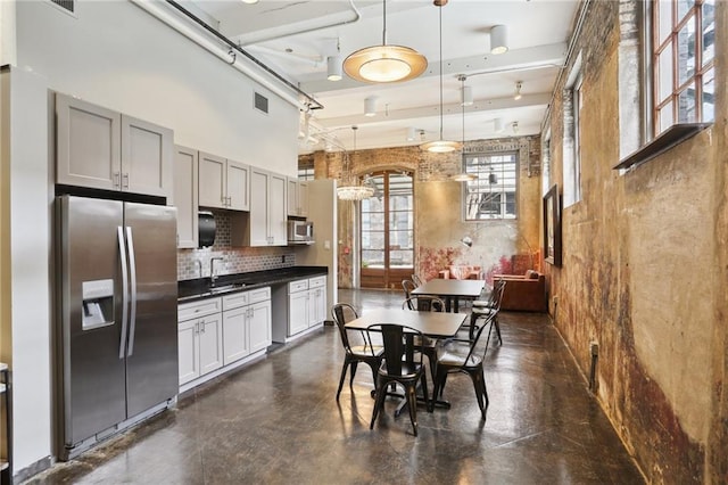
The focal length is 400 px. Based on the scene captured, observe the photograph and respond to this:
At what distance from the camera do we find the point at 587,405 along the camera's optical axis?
3643 mm

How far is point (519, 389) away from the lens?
4.04m

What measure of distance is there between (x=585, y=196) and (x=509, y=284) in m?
3.98

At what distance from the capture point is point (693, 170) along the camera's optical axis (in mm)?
1947

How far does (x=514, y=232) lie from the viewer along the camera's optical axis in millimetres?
10195

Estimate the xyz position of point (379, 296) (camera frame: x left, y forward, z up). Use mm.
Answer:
(-387, 10156, -1360)

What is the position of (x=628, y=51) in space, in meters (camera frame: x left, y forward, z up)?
(-2.02, 3.08, 1.45)

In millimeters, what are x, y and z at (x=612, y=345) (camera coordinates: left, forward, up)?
(-2048, 3324, -848)

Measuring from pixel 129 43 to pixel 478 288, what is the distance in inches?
207

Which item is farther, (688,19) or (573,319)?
(573,319)

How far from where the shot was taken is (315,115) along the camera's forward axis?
851 cm

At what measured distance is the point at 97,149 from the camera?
3.04 m

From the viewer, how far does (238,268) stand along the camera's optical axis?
5.88 meters

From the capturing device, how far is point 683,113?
7.83ft

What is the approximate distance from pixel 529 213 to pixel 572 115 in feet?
14.8

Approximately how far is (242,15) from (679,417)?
541cm

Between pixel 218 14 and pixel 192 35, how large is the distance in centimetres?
51

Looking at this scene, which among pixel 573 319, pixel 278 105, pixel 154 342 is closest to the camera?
pixel 154 342

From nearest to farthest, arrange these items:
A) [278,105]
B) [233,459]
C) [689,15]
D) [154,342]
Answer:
[689,15] → [233,459] → [154,342] → [278,105]

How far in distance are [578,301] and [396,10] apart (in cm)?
398

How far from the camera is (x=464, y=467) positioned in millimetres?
2674

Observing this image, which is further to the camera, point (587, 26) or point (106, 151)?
point (587, 26)

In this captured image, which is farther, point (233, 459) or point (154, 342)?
point (154, 342)
